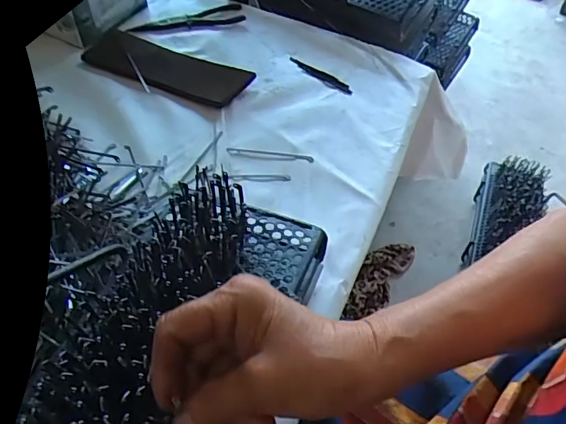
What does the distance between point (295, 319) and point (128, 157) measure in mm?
434

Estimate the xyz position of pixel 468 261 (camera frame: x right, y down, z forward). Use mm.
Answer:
(445, 120, 1171)

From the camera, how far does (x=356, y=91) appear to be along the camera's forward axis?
2.375ft

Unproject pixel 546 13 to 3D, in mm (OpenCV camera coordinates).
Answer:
(1168, -878, 2161)

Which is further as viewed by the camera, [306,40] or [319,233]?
[306,40]

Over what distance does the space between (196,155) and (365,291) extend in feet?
1.98

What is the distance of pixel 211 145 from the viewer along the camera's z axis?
64.2 cm

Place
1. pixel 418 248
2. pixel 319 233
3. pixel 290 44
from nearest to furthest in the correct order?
pixel 319 233 → pixel 290 44 → pixel 418 248

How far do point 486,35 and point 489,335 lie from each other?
6.471 ft

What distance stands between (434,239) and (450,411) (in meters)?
0.91

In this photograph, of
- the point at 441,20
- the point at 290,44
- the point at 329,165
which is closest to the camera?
the point at 329,165

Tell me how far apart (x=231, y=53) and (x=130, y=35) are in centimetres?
17.2

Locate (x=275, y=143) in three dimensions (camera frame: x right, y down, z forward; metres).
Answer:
(-0.010, -0.090, 0.637)

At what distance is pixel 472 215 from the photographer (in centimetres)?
129.9

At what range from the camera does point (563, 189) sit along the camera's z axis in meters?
1.41

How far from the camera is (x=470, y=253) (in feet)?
3.78

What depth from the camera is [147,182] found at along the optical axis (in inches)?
23.48

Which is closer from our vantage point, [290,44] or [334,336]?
[334,336]

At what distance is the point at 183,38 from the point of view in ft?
2.62

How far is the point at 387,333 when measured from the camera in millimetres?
255

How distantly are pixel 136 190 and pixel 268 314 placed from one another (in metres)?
0.37

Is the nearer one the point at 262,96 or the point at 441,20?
the point at 262,96

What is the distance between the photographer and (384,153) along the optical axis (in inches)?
24.93
